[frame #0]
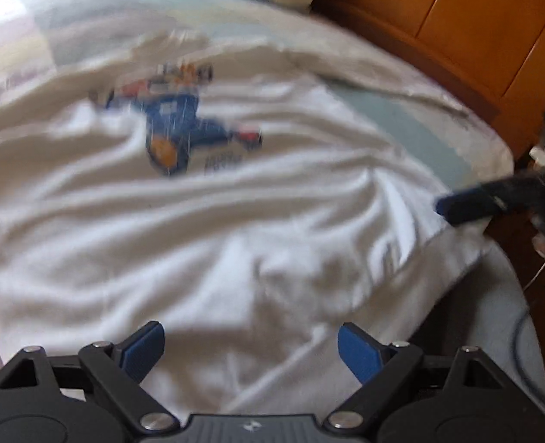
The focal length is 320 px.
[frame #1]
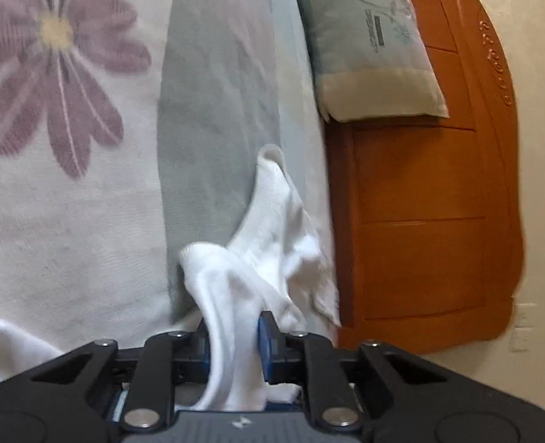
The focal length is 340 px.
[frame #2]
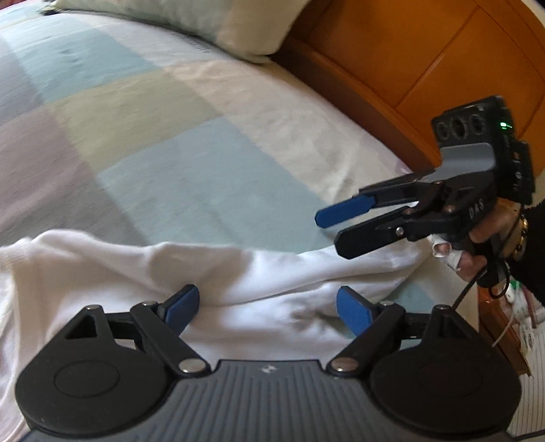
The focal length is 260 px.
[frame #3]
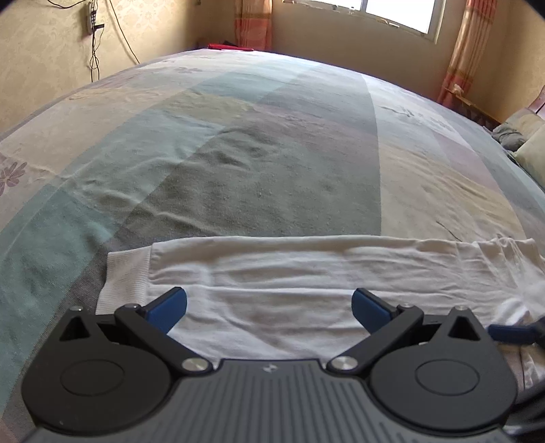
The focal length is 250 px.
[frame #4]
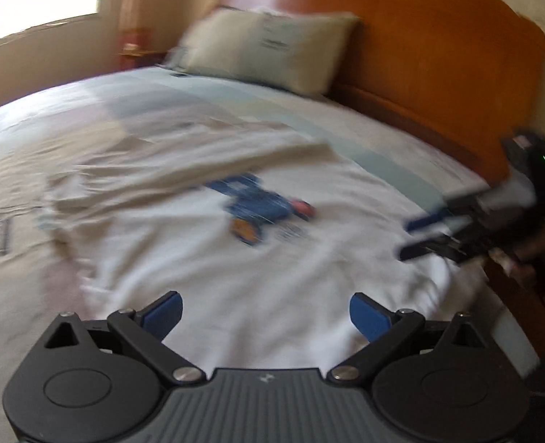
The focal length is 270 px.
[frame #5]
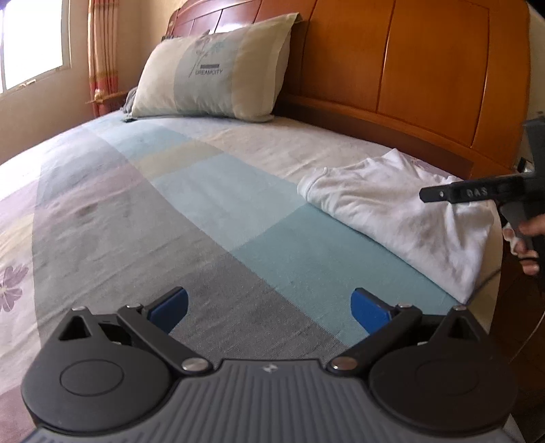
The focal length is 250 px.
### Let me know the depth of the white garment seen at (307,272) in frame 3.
19.6cm or so.

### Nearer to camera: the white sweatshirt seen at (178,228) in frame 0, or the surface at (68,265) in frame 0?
The closer one is the surface at (68,265) in frame 0.

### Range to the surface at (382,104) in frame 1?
Looks like 71.1cm.

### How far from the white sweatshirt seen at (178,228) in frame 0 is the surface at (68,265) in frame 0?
About 7.5cm, straight-line.

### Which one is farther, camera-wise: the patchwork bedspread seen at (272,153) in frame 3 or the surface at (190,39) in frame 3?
The surface at (190,39) in frame 3, it's more distant.

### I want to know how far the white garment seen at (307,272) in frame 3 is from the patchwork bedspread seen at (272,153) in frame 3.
That's roughly 18.5cm.

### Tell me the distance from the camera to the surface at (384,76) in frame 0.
Maybe 50.4cm.

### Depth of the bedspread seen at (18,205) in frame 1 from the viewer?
Depth: 6.0cm.

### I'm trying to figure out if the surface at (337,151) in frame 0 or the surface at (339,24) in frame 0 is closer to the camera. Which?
The closer one is the surface at (337,151) in frame 0.

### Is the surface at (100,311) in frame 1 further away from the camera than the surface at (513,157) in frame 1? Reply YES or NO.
NO

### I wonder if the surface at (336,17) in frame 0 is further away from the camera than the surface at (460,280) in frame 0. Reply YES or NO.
YES

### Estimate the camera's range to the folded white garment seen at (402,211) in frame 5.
It's about 29.2cm away.

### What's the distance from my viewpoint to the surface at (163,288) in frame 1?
I'd say 11.8cm.

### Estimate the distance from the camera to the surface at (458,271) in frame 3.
22.0cm, roughly.

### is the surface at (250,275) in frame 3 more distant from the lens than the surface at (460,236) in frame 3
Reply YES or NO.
NO

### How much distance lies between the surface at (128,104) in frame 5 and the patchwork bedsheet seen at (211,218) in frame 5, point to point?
Just about 103.5cm.

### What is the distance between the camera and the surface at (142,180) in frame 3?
The depth is 25.6cm.

